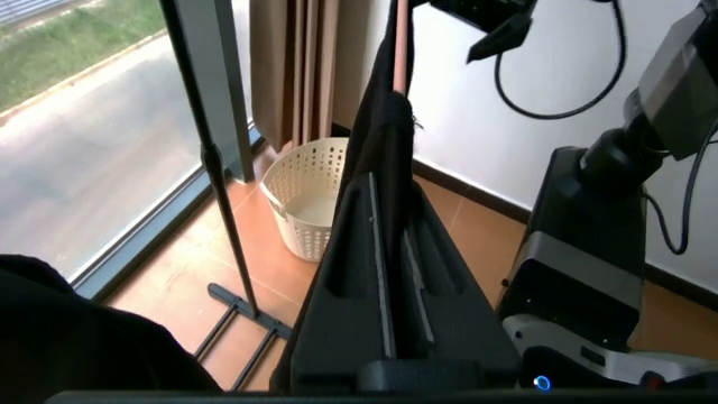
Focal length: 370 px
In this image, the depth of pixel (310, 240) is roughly 4.2 feet.
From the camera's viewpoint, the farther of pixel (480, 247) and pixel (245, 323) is pixel (480, 247).
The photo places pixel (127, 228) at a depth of 4.5 feet.
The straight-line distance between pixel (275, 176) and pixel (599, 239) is 3.4 feet.
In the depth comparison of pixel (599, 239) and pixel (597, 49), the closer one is pixel (599, 239).
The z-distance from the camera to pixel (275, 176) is 4.3 feet.
